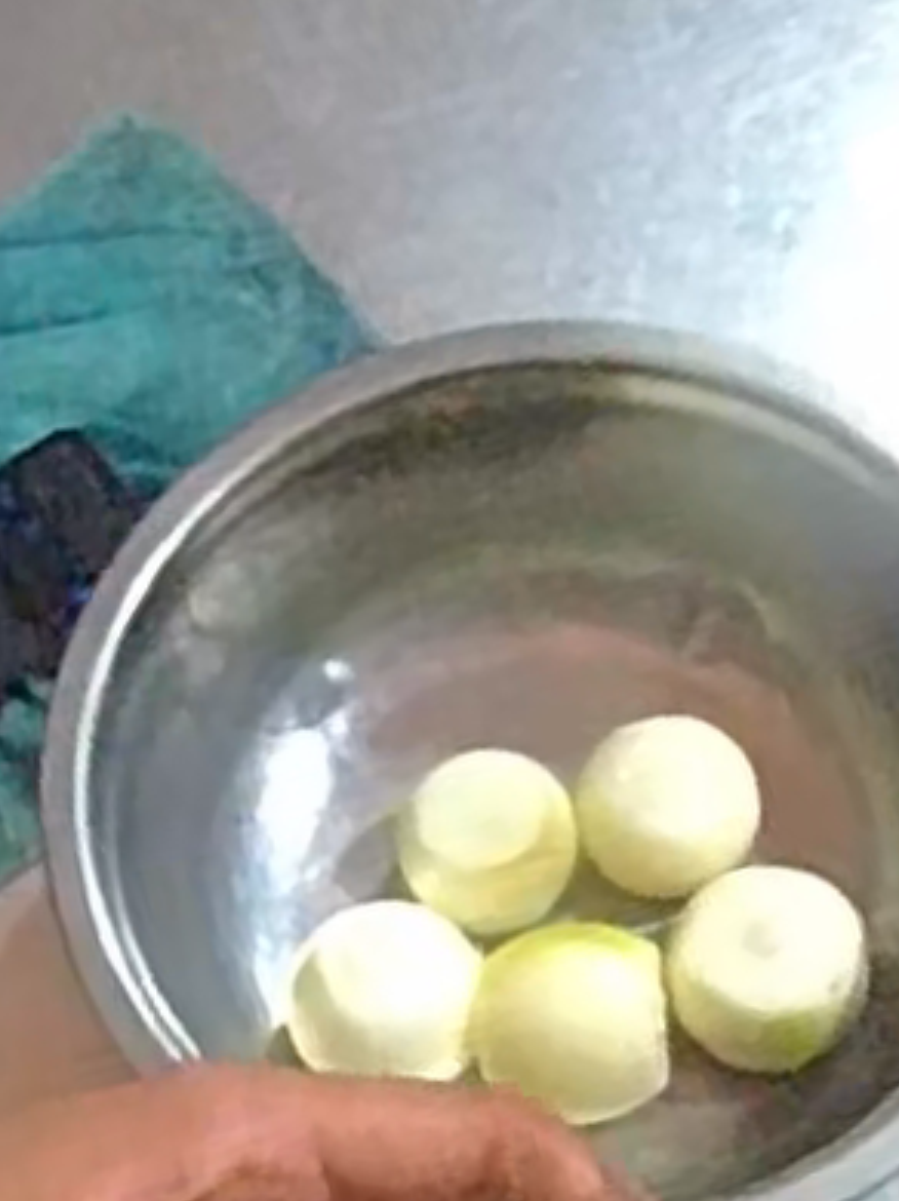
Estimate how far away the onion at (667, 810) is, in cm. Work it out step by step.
Opposite edges: (573, 808), (762, 808)
Real size ~ 5.9 cm
Apparent size = 762 - 573 = 189 px
Focal length ~ 2020 px
Depth = focal length * real size / apparent size = 2020 * 5.9 / 189 = 63.1 cm
